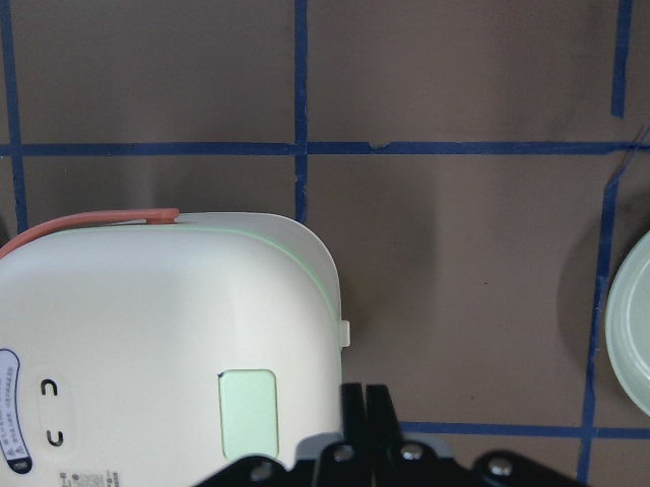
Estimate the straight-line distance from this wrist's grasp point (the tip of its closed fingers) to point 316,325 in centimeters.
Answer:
6.6

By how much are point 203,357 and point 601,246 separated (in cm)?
32.3

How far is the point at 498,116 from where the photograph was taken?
36.5 centimetres

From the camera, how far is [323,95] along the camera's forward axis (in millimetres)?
371

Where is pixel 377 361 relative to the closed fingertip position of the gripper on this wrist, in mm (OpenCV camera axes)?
(28, 44, 240)

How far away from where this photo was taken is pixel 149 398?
0.210m

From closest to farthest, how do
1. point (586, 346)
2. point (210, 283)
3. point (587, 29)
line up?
point (210, 283) < point (587, 29) < point (586, 346)

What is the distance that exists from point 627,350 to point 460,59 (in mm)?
264

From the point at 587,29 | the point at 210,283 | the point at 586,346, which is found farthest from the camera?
the point at 586,346

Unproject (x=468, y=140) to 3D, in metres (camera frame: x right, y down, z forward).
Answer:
(0.108, -0.078, 0.369)

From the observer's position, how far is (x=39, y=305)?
0.689 feet

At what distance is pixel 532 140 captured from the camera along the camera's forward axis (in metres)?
0.366

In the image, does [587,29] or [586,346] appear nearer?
[587,29]

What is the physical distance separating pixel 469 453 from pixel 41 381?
13.39 inches

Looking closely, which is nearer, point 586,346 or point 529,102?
point 529,102

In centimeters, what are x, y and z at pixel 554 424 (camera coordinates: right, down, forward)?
(18.9, 15.7, 39.8)

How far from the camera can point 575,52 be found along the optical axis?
0.354 metres

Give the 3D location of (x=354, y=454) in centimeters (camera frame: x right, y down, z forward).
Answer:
(0.6, 5.2, 11.3)

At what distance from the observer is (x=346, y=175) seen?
0.378 metres

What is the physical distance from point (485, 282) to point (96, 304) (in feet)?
0.952

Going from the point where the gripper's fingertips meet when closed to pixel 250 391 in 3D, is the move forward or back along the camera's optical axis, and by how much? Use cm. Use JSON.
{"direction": "forward", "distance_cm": 5.0}

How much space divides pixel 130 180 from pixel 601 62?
38.4 centimetres

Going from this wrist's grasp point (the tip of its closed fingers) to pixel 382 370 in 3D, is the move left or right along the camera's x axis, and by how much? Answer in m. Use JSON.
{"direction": "right", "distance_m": 0.033}

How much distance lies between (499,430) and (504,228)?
0.573ft

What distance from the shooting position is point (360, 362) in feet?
1.315

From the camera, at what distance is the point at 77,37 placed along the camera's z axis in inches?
14.80
